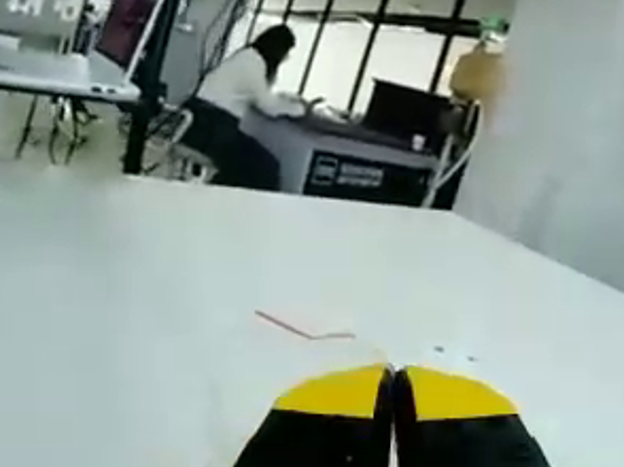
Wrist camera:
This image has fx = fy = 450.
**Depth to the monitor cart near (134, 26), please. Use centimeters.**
about 57.1 cm

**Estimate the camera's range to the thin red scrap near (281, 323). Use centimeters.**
about 39.8 cm

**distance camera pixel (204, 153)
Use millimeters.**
about 2257 mm

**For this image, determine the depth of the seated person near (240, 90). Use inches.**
about 90.1 in

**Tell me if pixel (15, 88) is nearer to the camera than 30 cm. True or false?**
false

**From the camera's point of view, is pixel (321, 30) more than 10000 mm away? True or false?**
false

